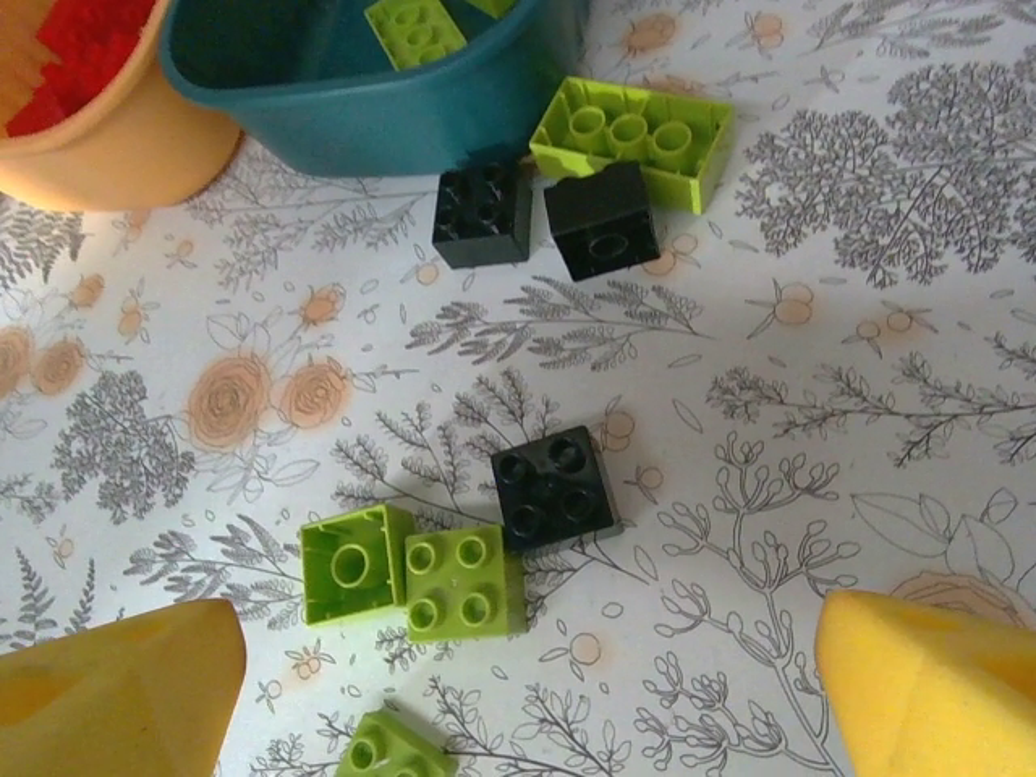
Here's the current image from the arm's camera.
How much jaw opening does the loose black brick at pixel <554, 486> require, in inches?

The estimated width of the loose black brick at pixel <554, 486> is 1.3 in.

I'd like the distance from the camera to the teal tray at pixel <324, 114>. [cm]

The camera sees the teal tray at pixel <324, 114> at a depth of 21.9 cm.

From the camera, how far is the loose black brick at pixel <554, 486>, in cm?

The loose black brick at pixel <554, 486> is at a depth of 18.6 cm.

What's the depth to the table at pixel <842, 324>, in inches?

The z-distance from the camera to the table at pixel <842, 324> is 7.7 in.

